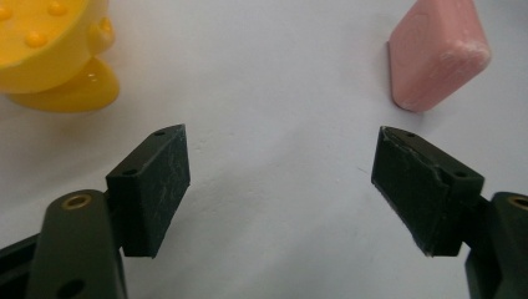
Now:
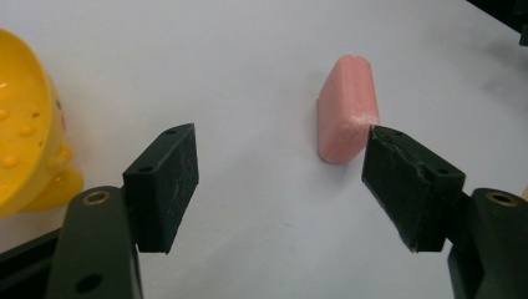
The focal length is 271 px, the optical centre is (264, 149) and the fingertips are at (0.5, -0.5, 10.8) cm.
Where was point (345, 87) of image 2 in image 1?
[444, 12]
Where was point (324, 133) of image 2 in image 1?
[403, 73]
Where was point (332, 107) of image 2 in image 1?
[422, 38]
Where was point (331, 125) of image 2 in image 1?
[421, 58]
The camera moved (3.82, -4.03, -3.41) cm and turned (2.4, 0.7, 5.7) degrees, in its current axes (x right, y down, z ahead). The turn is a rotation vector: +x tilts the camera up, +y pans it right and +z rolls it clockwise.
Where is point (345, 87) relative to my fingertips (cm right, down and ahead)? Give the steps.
Same point in image 1: (444, 12)
Lens distortion: small
Without the rotation = (444, 12) rotated by (-2.4, -0.7, -5.7) degrees = (422, 11)
Shift in x = 422 − 345 = 77 px
Pixels from centre = 422 − 264 = 158 px
Depth = (focal length × move right − pixels from centre × move ahead) ÷ shift = (271 × 3.82 − 158 × (-3.41)) ÷ 77 = (1035.22 − (-538.78)) ÷ 77 = 1574 ÷ 77 = 20.4 cm
Right of the camera = (x − centre x) × depth ÷ focal length = (345 − 264) × 20.4 ÷ 271 = 6.1 cm
Down from the camera = (y − centre y) × depth ÷ focal length = (87 − 149) × 20.4 ÷ 271 = -4.7 cm
Offset = (right, down, depth) − fingertips = (6.1, -4.7, 20.4) − (0.5, -0.5, 10.8) = (5.6, -4.2, 9.6) cm
Between the fingers? no
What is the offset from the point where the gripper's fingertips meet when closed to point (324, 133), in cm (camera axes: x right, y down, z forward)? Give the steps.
Same point in image 1: (403, 73)
Lens distortion: small
Without the rotation = (403, 73) rotated by (-2.4, -0.7, -5.7) degrees = (390, 73)
Shift in x = 390 − 324 = 66 px
Pixels from centre = 390 − 264 = 126 px
Depth = (focal length × move right − pixels from centre × move ahead) ÷ shift = (271 × 3.82 − 126 × (-3.41)) ÷ 66 = (1035.22 − (-429.66)) ÷ 66 = 1464.88 ÷ 66 = 22.2 cm
Right of the camera = (x − centre x) × depth ÷ focal length = (324 − 264) × 22.2 ÷ 271 = 4.9 cm
Down from the camera = (y − centre y) × depth ÷ focal length = (133 − 149) × 22.2 ÷ 271 = -1.3 cm
Offset = (right, down, depth) − fingertips = (4.9, -1.3, 22.2) − (0.5, -0.5, 10.8) = (4.4, -0.8, 11.4) cm
Between the fingers? no
